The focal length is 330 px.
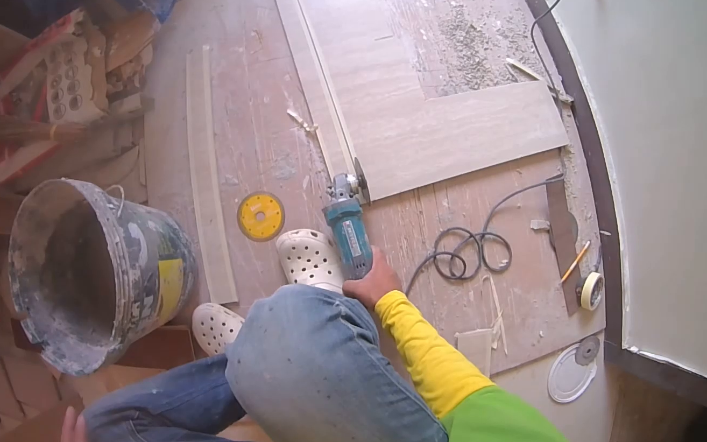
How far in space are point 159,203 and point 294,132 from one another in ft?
1.171

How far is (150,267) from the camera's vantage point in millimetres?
456

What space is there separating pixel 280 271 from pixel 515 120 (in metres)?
0.644

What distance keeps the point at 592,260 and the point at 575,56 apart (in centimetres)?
54.8

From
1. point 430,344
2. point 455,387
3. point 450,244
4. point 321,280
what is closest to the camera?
point 455,387

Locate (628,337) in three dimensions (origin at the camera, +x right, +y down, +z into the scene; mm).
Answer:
(728, 298, 613)

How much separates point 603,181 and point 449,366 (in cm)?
63.6

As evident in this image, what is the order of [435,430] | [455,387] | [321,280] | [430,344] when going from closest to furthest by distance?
[435,430] → [455,387] → [430,344] → [321,280]

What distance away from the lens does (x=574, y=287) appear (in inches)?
27.44

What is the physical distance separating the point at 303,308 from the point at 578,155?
0.828 metres

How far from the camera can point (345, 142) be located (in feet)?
2.266

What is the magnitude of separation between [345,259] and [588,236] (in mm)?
635

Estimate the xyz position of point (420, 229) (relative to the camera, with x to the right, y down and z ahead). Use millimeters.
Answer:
(141, 17, 699)

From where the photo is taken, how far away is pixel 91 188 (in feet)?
1.242

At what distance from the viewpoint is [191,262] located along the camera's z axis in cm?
62.9

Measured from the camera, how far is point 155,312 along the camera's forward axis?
1.585 ft

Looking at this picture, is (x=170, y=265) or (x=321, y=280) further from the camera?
(x=321, y=280)

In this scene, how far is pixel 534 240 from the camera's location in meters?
0.703

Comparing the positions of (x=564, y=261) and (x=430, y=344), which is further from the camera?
(x=564, y=261)

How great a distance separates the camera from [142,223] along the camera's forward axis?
481 mm

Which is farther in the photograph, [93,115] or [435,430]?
[93,115]

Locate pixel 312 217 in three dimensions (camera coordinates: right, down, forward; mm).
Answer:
(-86, -8, 694)

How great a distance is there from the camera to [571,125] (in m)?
0.730
